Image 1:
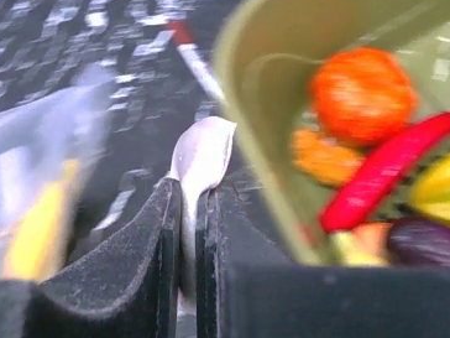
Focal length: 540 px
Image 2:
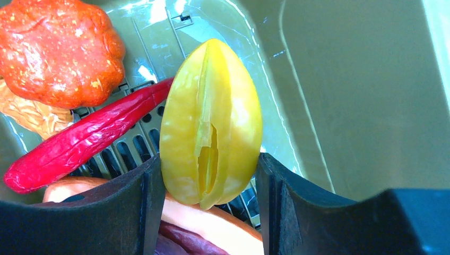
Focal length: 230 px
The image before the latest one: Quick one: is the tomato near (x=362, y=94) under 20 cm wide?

yes

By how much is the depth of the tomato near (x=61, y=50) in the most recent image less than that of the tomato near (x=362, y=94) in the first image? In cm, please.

25.1 cm

